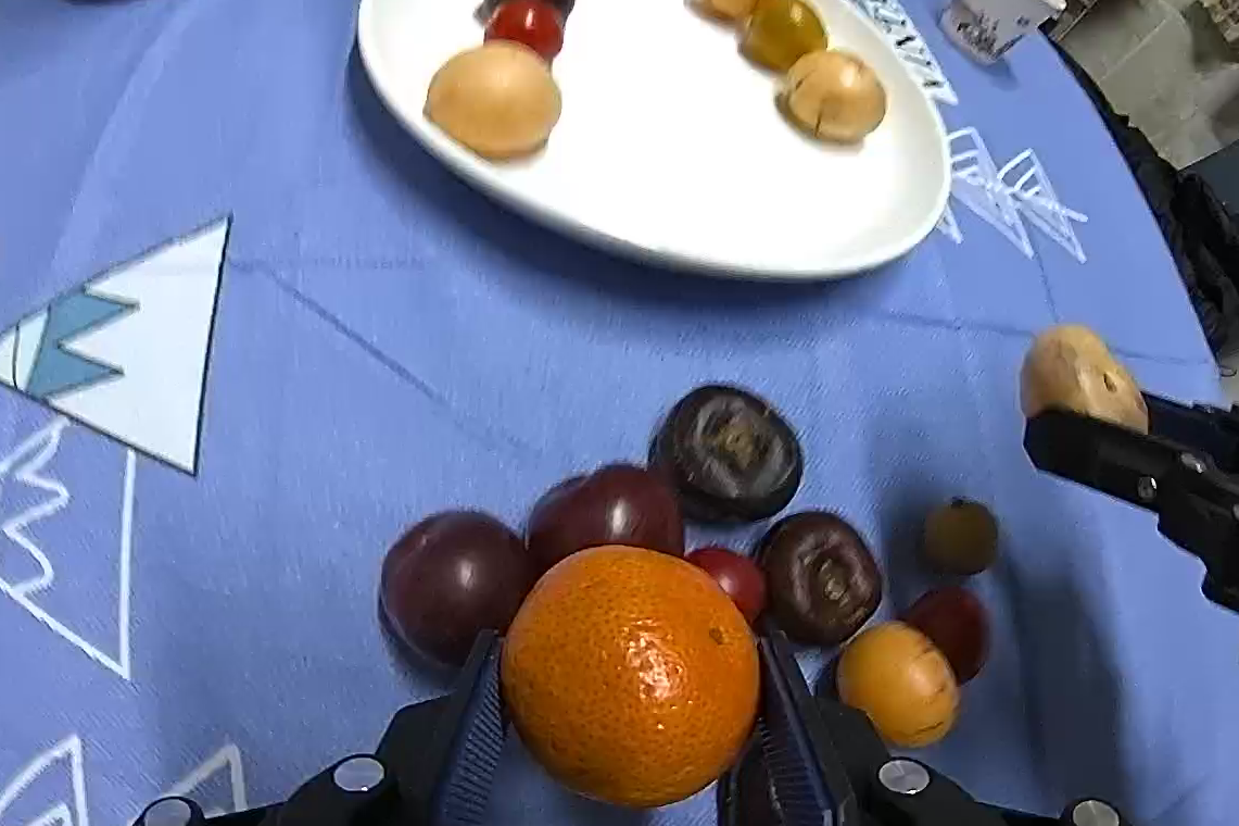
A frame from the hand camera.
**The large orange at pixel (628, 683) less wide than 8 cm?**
yes

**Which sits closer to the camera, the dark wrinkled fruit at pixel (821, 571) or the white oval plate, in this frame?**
the dark wrinkled fruit

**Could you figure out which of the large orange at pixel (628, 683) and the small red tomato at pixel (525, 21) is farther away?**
the small red tomato

